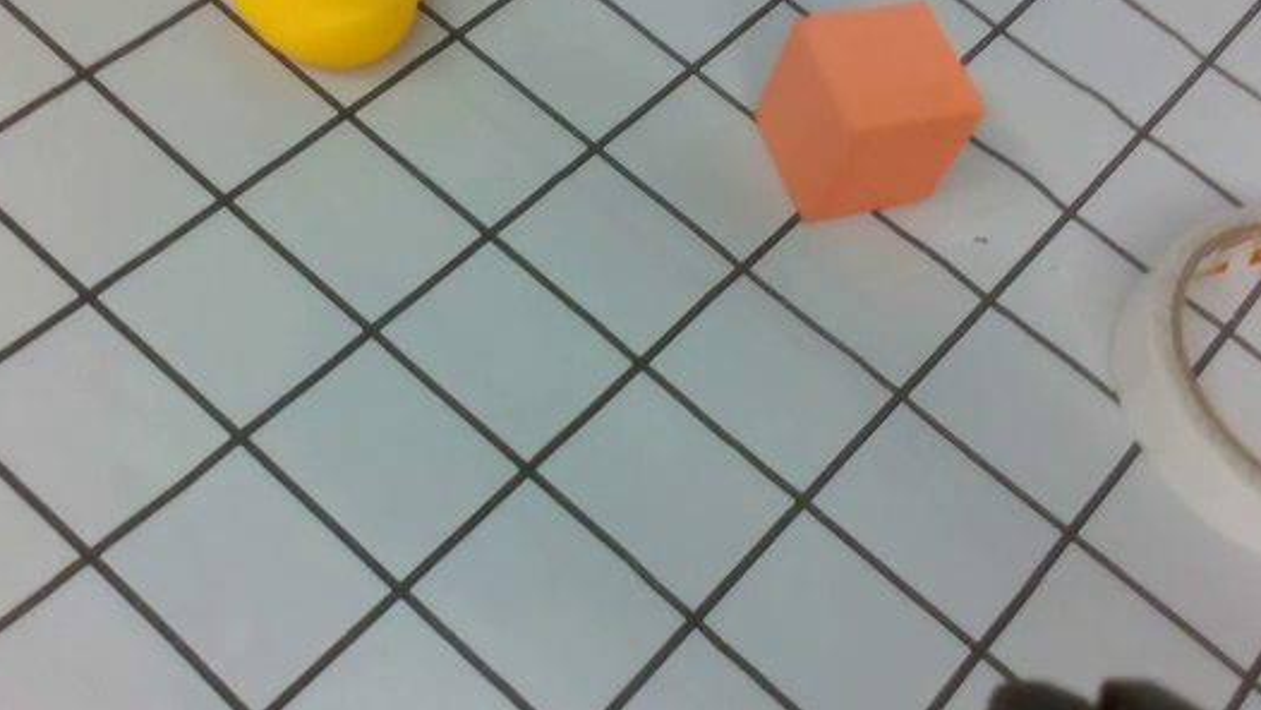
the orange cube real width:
5.4 centimetres
